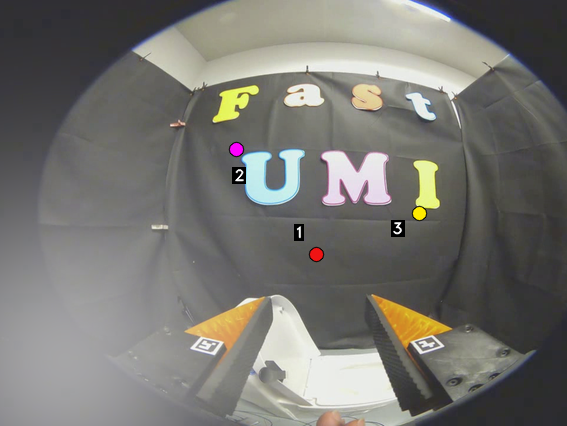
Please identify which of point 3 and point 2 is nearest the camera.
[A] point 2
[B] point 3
B
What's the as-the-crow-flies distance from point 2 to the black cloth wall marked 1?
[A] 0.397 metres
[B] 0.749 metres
B
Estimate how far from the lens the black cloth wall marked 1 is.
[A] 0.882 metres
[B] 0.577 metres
A
